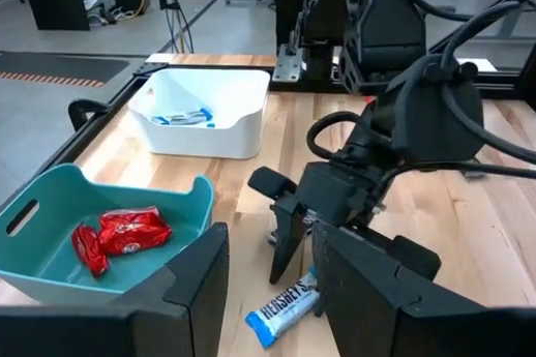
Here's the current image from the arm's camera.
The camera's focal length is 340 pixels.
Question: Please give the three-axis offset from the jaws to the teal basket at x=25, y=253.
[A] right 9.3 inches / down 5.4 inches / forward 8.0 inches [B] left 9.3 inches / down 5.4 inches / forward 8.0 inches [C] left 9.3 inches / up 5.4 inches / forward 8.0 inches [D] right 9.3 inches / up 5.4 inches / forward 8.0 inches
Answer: B

